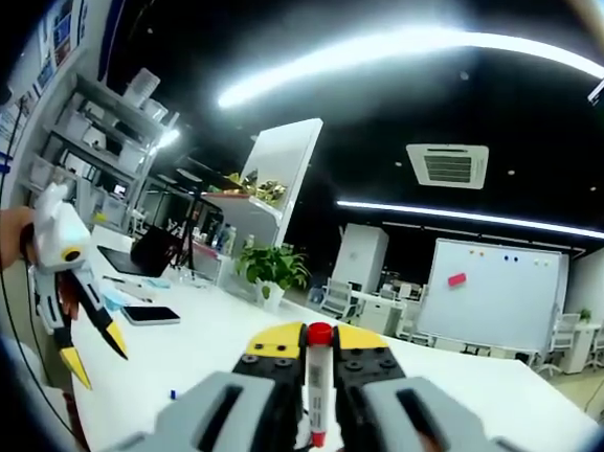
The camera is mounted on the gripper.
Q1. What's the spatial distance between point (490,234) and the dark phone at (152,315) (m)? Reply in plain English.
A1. The distance from point (490,234) to the dark phone at (152,315) is 5.87 m.

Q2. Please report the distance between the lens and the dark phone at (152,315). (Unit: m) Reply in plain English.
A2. The dark phone at (152,315) sits 0.43 m from the camera.

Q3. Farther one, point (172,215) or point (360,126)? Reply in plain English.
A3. As for point (172,215) and point (360,126), the farther away is point (172,215).

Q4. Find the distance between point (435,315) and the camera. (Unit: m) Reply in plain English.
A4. The camera sees point (435,315) at a depth of 1.03 m.

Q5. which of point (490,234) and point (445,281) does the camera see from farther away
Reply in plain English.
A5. Between point (490,234) and point (445,281), the more distant from the lens is point (490,234).

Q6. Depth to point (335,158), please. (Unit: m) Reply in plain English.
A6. In this image, the depth of point (335,158) is roughly 3.56 m.

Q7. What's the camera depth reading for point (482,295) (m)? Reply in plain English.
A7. The camera depth at point (482,295) is 0.89 m.

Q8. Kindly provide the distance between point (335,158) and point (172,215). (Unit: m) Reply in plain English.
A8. Point (172,215) lies at a distance from point (335,158) of about 5.16 m.

